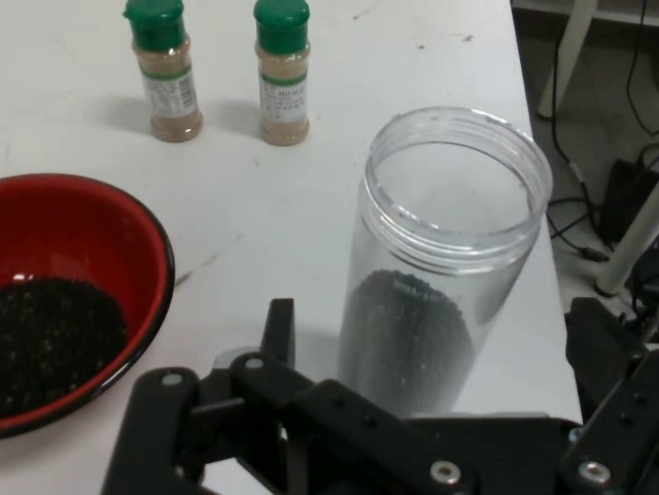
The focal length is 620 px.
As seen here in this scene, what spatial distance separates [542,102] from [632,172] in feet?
0.751

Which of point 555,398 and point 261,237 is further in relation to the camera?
point 261,237

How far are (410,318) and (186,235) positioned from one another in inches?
8.72

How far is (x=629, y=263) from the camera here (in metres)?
0.983

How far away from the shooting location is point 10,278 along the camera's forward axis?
1.201ft

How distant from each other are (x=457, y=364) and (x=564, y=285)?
2.875 ft

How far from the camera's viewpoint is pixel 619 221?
3.672 ft

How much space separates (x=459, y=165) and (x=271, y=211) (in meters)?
0.224

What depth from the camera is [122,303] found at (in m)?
0.363

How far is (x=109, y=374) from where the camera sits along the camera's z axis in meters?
0.278

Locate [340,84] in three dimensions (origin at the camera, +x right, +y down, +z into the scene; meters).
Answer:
(0.008, -0.134, 0.513)

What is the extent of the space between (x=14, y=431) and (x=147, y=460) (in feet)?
0.628

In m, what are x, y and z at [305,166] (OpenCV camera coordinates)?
(-0.018, -0.058, 0.453)

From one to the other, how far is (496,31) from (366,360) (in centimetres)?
41.2

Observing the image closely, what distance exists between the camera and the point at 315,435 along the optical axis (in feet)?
0.370

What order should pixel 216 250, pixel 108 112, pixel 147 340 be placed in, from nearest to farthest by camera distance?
pixel 147 340
pixel 216 250
pixel 108 112

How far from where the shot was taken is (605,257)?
1090 mm

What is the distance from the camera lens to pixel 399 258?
8.09 inches

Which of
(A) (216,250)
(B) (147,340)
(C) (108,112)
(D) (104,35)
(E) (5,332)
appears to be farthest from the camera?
(D) (104,35)

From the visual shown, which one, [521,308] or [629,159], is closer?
[521,308]

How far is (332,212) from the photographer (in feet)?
1.397

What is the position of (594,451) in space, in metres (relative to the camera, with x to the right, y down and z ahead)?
(0.042, 0.033, 0.101)

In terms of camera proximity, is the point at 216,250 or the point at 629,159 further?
the point at 629,159
